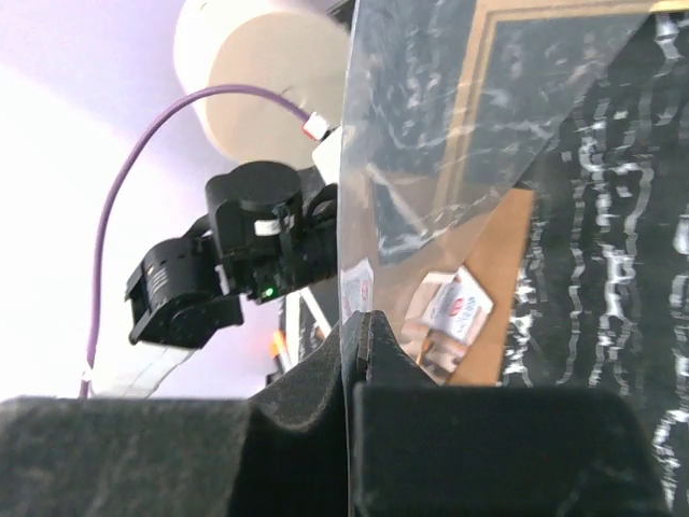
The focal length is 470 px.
| pixel column 68, row 180 range from camera | 81.2 centimeters |
| pixel column 329, row 74 range from camera | 64.6 centimeters |
| pixel column 256, row 213 range from camera | 34.9 centimeters |
| pixel column 554, row 214 range from camera | 44.4 centimeters |
